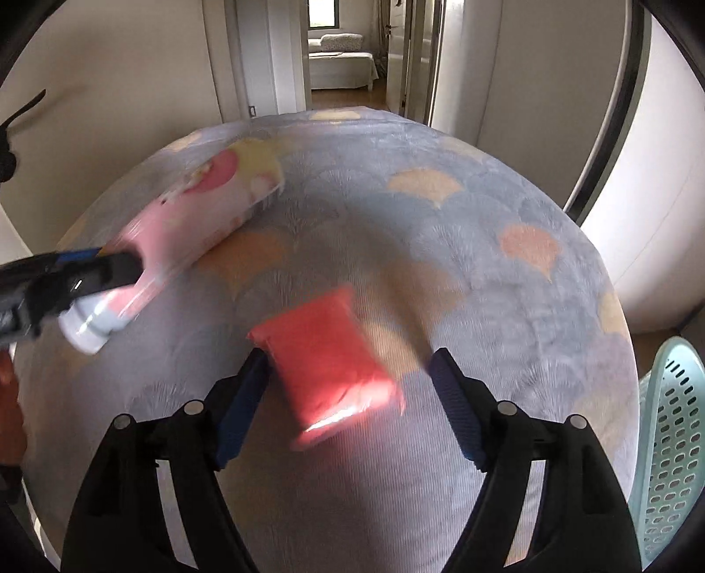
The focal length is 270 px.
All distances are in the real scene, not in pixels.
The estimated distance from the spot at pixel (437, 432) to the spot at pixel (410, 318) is 5.8 cm.
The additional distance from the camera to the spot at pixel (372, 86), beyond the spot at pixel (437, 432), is 281.8 cm.
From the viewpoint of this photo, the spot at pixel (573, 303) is 13.6 cm away.
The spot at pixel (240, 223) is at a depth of 15.9 cm.
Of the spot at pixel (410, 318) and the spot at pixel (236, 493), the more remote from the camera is the spot at pixel (410, 318).
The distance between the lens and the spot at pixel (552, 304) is 13.6 cm.
